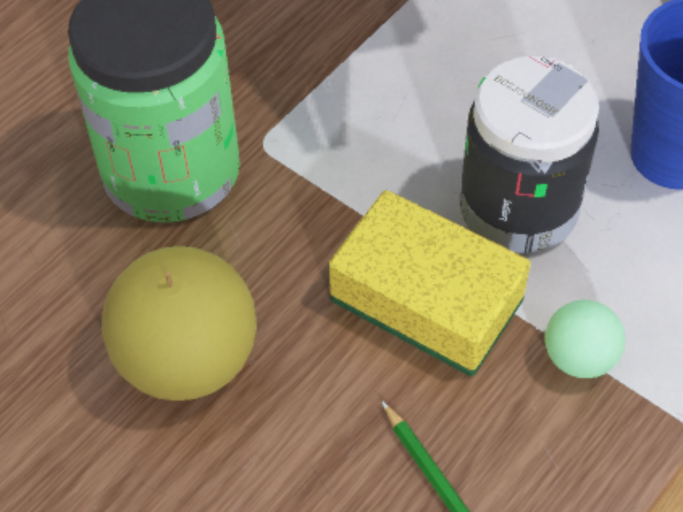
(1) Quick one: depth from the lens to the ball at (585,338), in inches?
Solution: 25.0
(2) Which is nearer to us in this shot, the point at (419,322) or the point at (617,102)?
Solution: point at (419,322)
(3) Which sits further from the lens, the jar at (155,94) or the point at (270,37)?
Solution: point at (270,37)
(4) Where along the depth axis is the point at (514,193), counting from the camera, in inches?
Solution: 25.9
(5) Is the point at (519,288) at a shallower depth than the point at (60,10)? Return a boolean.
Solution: true
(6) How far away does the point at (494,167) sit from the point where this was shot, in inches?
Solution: 25.6
